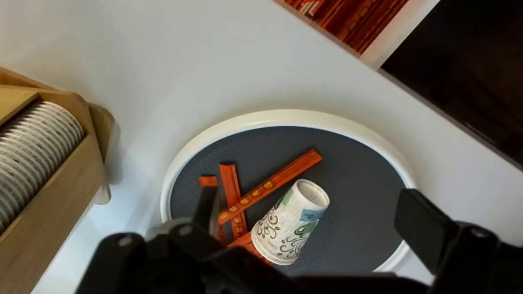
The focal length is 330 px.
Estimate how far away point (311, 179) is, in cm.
53.1
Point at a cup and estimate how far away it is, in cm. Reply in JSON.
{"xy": [283, 230], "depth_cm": 51.0}
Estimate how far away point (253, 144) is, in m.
0.500
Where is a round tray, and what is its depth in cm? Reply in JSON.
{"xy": [258, 141], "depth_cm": 49.5}
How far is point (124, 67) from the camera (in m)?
0.471
